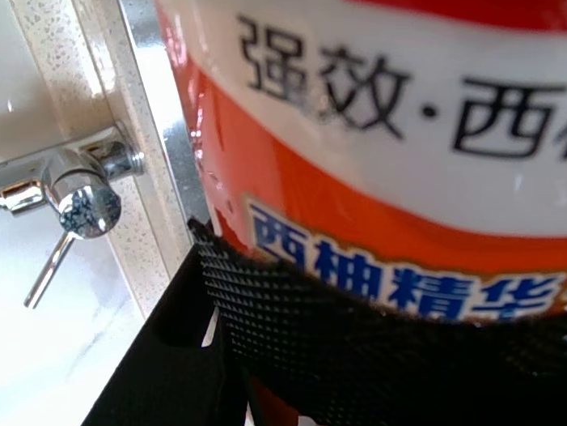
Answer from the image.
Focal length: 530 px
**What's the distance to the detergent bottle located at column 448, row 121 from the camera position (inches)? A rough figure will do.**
The depth is 2 in.

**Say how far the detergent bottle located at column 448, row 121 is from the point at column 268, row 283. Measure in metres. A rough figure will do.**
Around 0.03 m.

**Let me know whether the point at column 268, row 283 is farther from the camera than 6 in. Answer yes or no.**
No.

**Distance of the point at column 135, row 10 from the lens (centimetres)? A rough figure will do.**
It's 37 cm away.

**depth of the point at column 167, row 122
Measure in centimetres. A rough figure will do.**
43 cm from the camera.

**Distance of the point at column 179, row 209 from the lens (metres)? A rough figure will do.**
I'd estimate 0.47 m.

